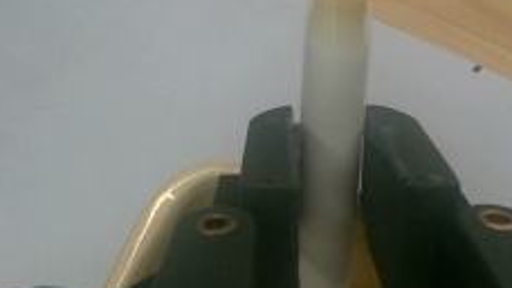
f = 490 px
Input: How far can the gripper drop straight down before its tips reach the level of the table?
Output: approx. 11.2 centimetres
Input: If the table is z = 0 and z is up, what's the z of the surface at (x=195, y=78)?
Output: approx. 0.0 centimetres
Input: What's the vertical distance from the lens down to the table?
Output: approx. 21.1 centimetres
